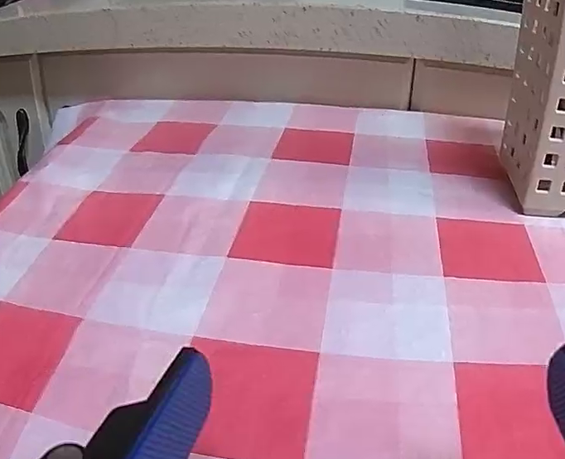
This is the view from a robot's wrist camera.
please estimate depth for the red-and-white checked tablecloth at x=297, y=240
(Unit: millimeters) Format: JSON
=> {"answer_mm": 278}
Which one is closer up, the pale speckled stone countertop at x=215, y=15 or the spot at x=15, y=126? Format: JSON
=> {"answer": "pale speckled stone countertop at x=215, y=15"}
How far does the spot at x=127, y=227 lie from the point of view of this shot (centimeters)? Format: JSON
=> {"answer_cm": 29.2}
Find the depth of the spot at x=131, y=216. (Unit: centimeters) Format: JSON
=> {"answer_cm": 30.0}
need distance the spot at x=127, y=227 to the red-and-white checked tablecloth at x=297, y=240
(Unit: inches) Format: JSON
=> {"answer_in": 4.0}
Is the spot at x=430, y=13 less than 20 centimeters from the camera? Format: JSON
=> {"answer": false}
